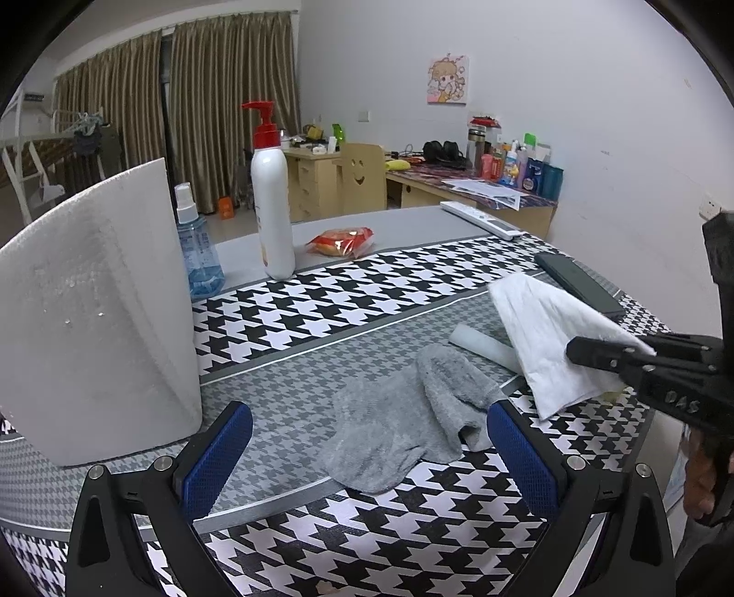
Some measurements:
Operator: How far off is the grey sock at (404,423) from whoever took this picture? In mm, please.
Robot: About 165mm
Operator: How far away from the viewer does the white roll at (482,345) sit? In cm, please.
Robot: About 22.2cm
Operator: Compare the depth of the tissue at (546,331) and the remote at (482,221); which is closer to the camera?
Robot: The tissue
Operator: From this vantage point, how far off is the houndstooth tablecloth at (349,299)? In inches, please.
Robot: About 11.1in
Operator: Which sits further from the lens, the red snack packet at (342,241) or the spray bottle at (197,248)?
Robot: The red snack packet
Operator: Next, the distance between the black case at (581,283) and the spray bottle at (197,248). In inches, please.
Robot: About 19.0in
